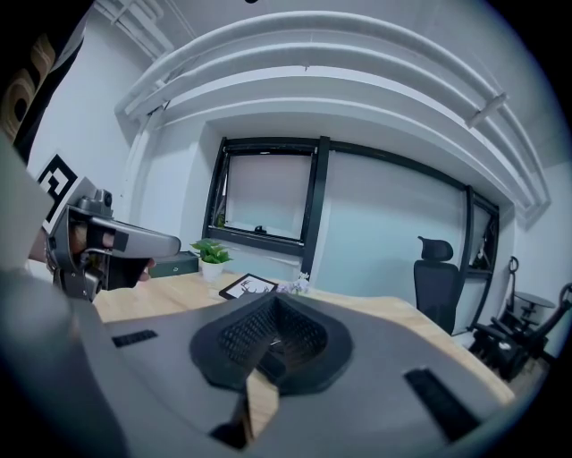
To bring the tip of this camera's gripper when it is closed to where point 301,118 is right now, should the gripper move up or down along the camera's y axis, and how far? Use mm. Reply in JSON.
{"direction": "up", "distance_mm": 810}

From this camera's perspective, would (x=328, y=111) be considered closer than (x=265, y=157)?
Yes

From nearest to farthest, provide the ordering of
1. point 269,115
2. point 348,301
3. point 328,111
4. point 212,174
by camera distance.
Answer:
1. point 348,301
2. point 328,111
3. point 269,115
4. point 212,174

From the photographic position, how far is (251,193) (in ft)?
3.973

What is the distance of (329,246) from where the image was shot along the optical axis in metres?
1.027

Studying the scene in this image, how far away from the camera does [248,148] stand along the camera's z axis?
1046mm

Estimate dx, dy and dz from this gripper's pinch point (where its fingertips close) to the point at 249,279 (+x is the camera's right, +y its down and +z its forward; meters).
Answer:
(-0.123, 0.162, 0.436)

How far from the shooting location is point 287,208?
116.4 centimetres

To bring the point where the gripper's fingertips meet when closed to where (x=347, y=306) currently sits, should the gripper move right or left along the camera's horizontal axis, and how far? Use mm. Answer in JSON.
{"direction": "right", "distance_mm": 302}

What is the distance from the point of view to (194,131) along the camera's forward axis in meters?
0.849

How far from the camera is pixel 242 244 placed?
1081mm

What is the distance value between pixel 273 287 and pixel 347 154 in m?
1.153

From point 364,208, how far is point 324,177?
1.355 feet

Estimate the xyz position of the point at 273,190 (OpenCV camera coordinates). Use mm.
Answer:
(-59, -341, 1164)

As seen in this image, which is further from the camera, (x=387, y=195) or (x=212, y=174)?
(x=212, y=174)

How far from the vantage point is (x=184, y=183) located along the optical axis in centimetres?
84.6

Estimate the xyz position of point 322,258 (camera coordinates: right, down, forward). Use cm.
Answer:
(33.1, 23.5, 103.7)

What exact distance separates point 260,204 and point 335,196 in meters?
0.651

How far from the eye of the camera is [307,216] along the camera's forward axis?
3.332 feet

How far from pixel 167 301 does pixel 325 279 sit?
1031 mm

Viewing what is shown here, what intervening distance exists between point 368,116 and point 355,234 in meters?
0.857

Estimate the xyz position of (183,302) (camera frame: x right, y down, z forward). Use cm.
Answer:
(-32.7, 25.0, 36.3)

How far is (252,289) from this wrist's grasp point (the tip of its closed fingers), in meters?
0.423

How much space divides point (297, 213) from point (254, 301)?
3.555ft

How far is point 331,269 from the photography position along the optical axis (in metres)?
1.023

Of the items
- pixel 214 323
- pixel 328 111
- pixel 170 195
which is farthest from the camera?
pixel 170 195

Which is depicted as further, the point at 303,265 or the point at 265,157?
the point at 265,157
